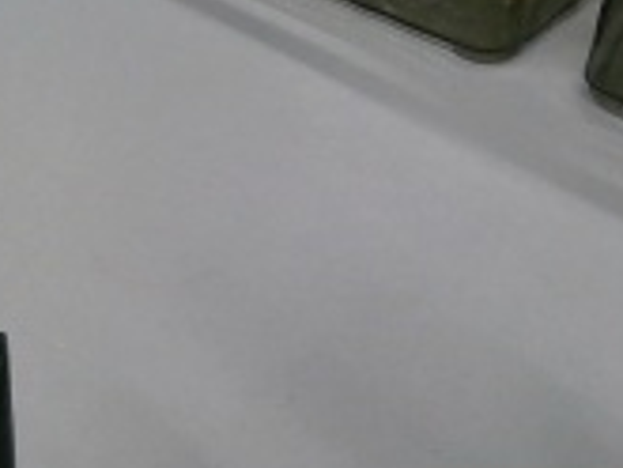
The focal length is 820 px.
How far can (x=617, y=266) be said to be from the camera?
17.9cm

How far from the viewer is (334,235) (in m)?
0.188

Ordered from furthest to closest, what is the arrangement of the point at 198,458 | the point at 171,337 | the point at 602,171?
the point at 602,171 → the point at 171,337 → the point at 198,458

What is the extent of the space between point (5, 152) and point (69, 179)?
0.023 meters

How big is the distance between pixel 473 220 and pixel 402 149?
0.097 feet

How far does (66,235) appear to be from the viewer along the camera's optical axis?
0.192 metres

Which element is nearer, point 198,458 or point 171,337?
point 198,458

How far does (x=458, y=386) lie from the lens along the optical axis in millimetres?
158

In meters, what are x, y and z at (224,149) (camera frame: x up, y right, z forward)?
(0.021, -0.022, 0.212)

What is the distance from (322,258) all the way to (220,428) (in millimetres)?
48

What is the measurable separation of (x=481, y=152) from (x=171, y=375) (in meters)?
0.095

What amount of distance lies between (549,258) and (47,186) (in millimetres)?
121

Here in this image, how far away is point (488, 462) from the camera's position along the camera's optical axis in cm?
14.6

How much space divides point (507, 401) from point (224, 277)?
2.58 inches

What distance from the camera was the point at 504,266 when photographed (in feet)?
0.590

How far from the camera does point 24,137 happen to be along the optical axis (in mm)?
220

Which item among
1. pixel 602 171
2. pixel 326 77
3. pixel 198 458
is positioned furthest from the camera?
pixel 326 77

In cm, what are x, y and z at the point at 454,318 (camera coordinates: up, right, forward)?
(-1.8, 2.9, 17.0)

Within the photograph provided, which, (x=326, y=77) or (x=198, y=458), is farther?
(x=326, y=77)

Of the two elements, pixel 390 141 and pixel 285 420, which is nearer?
pixel 285 420

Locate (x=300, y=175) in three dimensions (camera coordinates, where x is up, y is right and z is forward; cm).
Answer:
(1.4, -0.3, 20.3)

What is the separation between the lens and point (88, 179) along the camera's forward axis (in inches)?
8.12

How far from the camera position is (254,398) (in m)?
0.158
